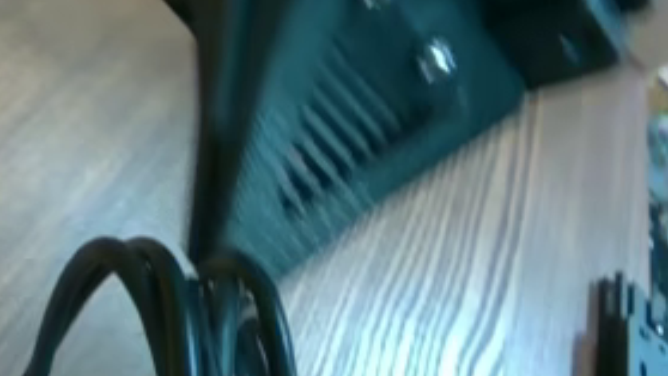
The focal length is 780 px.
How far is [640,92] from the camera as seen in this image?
0.884m

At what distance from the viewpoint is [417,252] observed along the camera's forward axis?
20.16 inches

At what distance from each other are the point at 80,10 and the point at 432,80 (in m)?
0.317

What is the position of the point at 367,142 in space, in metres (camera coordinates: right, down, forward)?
(0.006, -0.009, 0.154)

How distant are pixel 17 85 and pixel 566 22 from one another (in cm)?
29.0

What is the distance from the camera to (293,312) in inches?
16.48

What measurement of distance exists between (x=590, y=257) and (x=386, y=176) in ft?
1.724

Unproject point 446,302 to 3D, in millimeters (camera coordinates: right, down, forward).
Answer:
(67, 71, 506)

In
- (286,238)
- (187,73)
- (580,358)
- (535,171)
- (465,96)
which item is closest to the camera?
(286,238)

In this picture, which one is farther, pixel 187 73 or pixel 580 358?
pixel 580 358

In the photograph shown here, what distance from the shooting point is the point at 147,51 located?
1.446 feet

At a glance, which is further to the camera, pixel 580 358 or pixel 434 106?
pixel 580 358

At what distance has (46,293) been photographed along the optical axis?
330 millimetres

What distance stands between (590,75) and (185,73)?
317mm

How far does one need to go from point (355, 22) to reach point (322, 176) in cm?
3.1

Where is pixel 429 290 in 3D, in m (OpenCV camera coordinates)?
(0.056, 0.063, 0.501)

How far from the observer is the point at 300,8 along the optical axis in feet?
0.471

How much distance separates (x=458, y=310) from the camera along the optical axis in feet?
1.675

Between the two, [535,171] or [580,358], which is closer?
[580,358]

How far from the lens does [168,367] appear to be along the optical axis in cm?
8.6

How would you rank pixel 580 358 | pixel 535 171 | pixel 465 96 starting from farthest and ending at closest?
1. pixel 535 171
2. pixel 580 358
3. pixel 465 96

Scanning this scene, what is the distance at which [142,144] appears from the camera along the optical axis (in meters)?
0.405

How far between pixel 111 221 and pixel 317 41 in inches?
9.91
